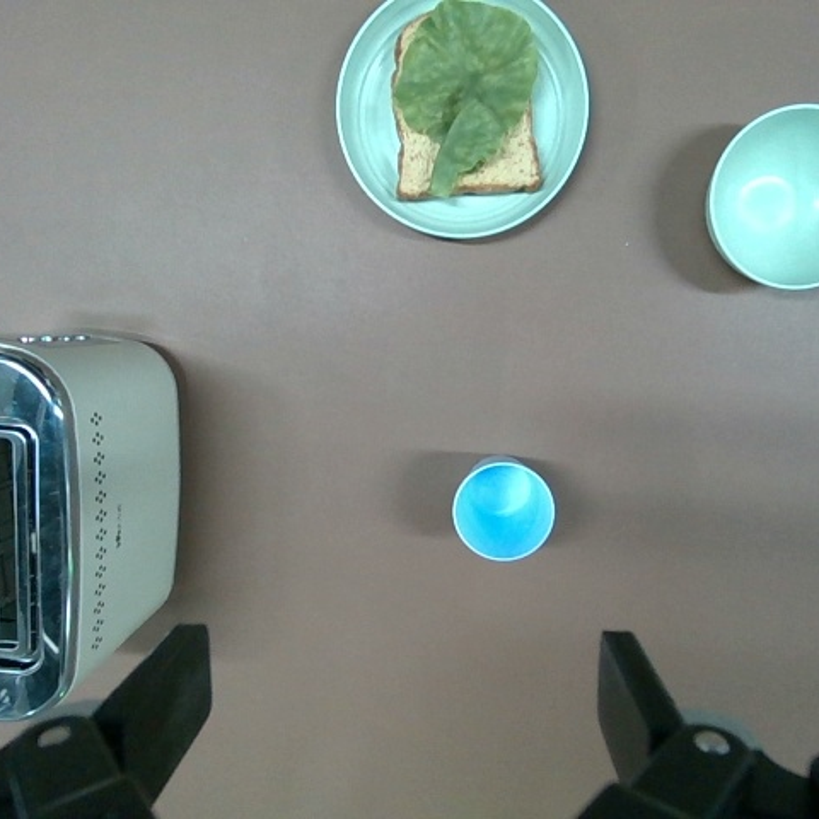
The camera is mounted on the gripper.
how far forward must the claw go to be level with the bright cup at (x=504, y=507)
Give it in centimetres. 41.5 centimetres in the pointing direction.
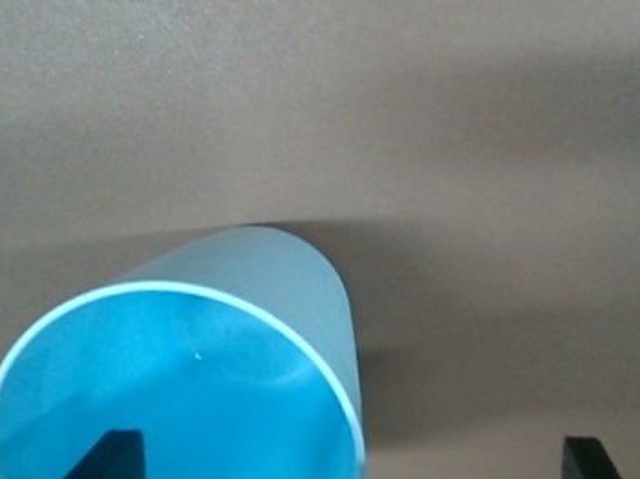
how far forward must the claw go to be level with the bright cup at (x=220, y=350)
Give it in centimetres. 6.0 centimetres in the pointing direction.
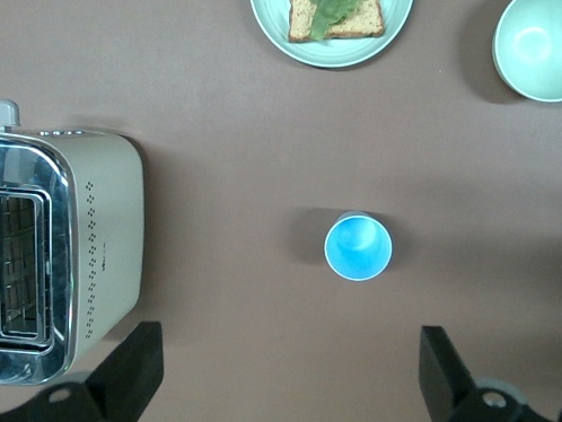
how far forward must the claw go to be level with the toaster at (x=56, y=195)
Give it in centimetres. 24.4 centimetres in the pointing direction.
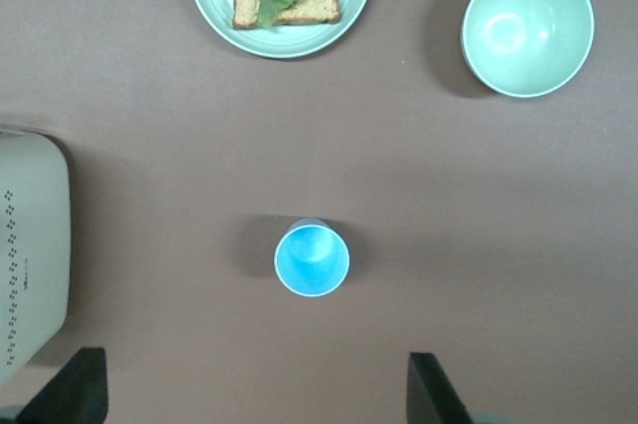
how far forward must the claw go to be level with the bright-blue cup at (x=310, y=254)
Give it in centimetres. 42.7 centimetres in the pointing direction.
